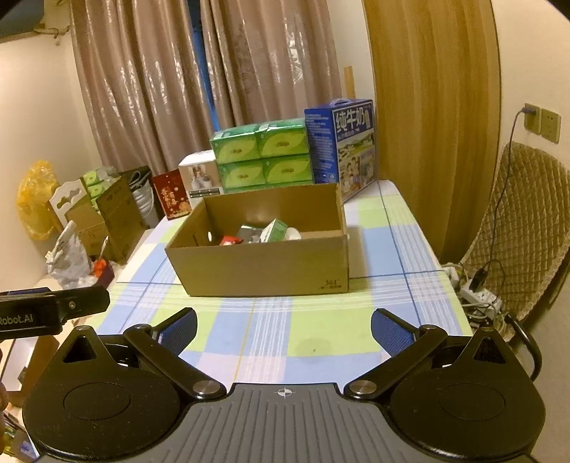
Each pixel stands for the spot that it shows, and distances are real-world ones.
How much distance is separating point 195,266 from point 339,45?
1.289m

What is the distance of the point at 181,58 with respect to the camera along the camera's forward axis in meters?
1.288

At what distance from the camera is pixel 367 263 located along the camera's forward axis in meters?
0.548

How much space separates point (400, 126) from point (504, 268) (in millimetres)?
591

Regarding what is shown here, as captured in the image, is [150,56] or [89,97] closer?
[150,56]

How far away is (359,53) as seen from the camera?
2.450 feet

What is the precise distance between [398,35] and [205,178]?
2.497 ft

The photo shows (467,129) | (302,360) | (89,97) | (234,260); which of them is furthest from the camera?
(89,97)

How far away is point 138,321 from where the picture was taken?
1.650 feet

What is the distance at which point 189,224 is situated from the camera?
0.564 metres

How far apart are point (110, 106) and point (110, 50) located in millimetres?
447

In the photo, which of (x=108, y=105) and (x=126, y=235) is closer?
(x=126, y=235)

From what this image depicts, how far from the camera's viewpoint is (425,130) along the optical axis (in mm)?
740

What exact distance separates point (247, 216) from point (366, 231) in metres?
0.297

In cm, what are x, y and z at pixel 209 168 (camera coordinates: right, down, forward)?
(-22.1, -22.8, 74.7)

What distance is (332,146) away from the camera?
661 millimetres

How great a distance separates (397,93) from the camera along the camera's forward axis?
2.240 feet

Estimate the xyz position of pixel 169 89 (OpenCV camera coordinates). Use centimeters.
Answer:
(-74.7, -101.6, 141.5)

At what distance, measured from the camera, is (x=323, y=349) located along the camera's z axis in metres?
0.399

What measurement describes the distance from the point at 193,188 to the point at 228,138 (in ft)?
0.684

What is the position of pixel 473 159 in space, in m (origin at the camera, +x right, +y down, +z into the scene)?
(0.701, -0.319, 0.770)

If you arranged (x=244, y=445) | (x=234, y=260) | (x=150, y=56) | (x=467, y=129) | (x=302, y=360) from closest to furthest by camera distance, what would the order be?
(x=244, y=445)
(x=302, y=360)
(x=234, y=260)
(x=467, y=129)
(x=150, y=56)

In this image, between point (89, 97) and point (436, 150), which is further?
point (89, 97)
